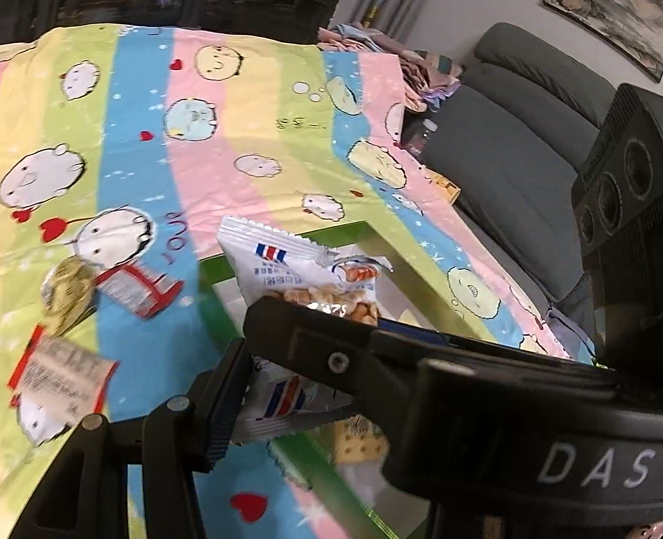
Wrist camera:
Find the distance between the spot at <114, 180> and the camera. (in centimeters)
Around 34.5 centimeters.
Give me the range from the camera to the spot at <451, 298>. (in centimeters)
It's 44.2 centimeters away.
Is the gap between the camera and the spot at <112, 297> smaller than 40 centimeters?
yes
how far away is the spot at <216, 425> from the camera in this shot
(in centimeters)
7.0 centimeters from the camera.
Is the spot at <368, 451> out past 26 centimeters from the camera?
no
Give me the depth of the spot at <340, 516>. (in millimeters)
Looks like 168 millimeters.
